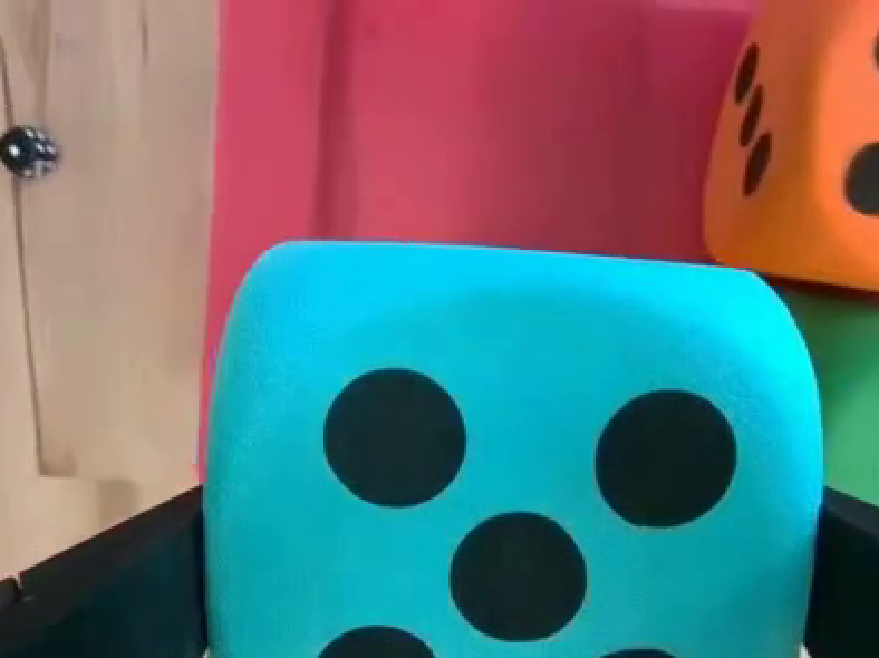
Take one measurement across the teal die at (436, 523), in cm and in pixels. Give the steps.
Real span: about 7.6 cm
Edge pixels: (206, 523), (815, 523)
Span in the image = 815 - 206 = 609 px
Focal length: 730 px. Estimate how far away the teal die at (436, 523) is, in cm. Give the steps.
Depth = focal length * real span / span in the image = 730 * 7.6 / 609 = 9.1 cm
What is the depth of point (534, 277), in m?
0.086
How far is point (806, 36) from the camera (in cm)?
17.3
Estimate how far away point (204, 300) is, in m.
0.275
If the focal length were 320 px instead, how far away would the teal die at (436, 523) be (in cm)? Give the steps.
Depth = focal length * real span / span in the image = 320 * 7.6 / 609 = 4.0 cm
